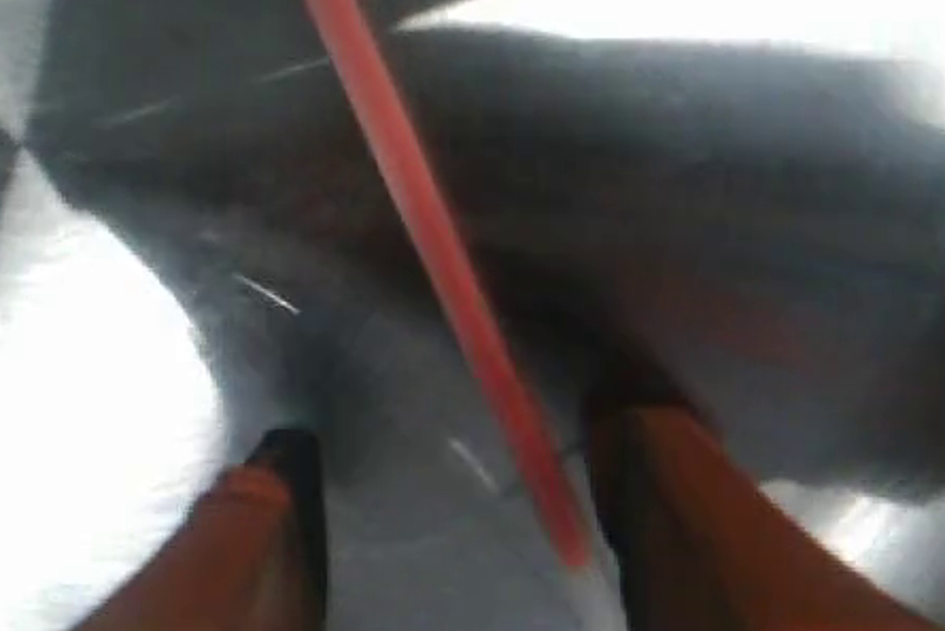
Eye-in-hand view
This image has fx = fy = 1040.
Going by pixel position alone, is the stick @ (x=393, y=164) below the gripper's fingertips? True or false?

false

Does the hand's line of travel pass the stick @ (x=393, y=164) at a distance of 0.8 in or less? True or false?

false

